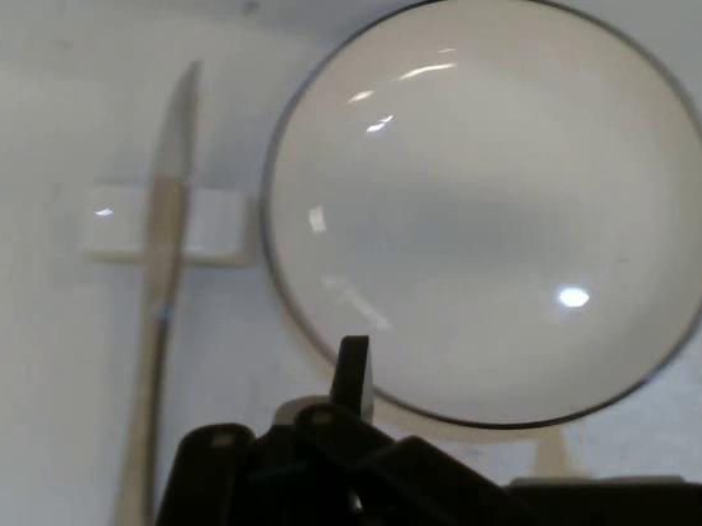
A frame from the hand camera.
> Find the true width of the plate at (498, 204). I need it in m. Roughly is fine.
0.19 metres
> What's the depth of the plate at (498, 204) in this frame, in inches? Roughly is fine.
13 inches
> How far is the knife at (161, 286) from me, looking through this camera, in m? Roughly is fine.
0.34 metres
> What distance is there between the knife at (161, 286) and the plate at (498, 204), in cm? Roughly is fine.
15 centimetres
